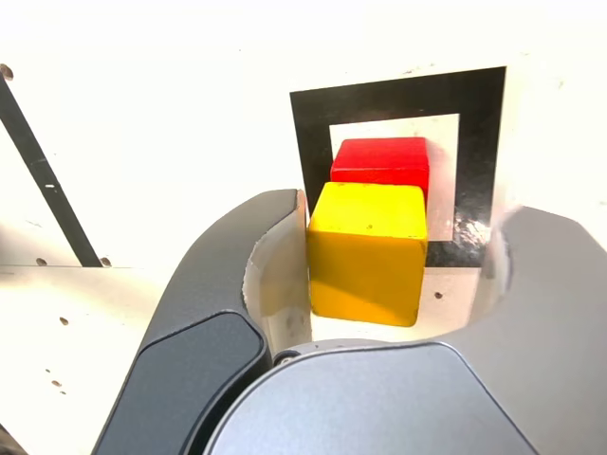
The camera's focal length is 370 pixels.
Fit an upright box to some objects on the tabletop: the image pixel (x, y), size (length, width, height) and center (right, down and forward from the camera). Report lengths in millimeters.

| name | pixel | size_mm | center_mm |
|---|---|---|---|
| red cube | [404, 161] | [39, 12, 42] | [35, -32, 169] |

